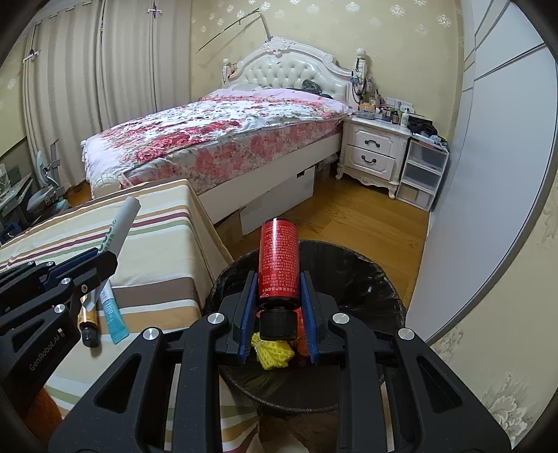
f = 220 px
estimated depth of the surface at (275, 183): 1164 mm
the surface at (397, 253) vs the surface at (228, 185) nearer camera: the surface at (228, 185)
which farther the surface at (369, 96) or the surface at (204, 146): the surface at (369, 96)
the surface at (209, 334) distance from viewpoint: 66 mm
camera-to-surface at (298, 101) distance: 1392 mm
